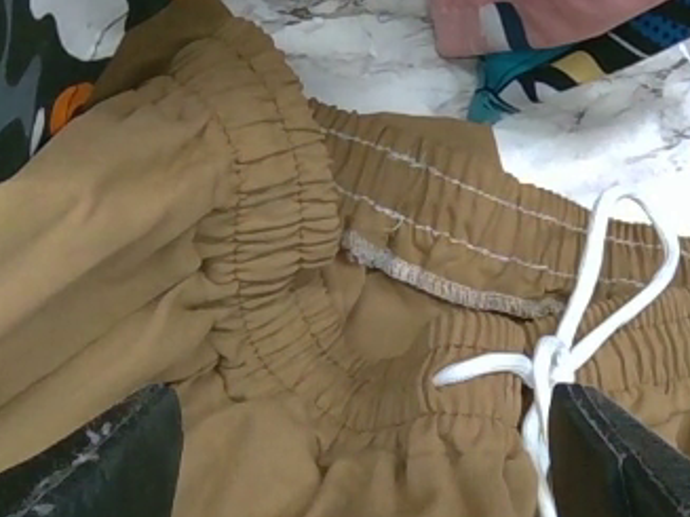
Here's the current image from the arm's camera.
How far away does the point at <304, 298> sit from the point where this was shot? 0.281 m
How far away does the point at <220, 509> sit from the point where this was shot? 0.244 m
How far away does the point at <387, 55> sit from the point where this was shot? 0.345 m
